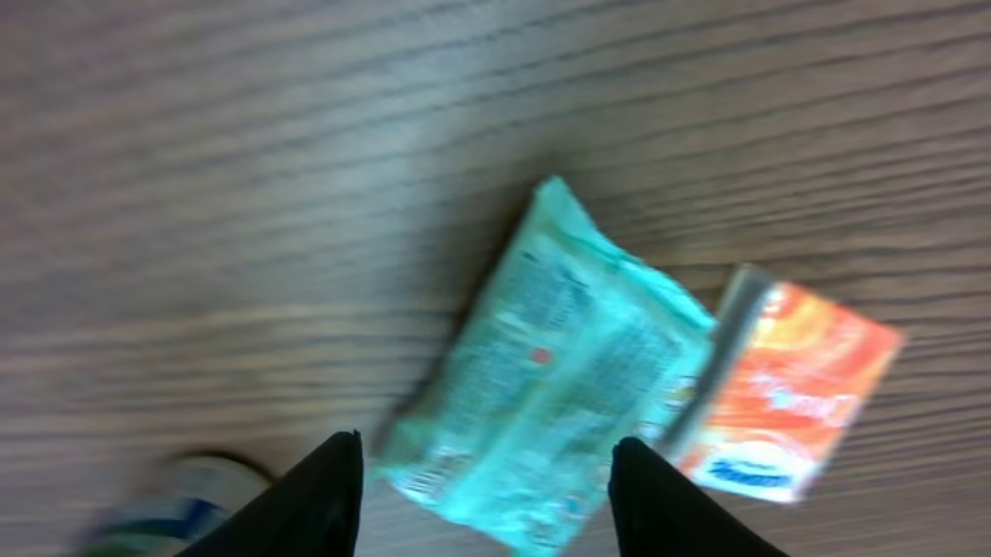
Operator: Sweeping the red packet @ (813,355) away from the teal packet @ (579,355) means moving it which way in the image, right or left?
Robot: Right.
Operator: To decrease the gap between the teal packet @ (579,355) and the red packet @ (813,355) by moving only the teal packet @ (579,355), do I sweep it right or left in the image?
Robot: Right.
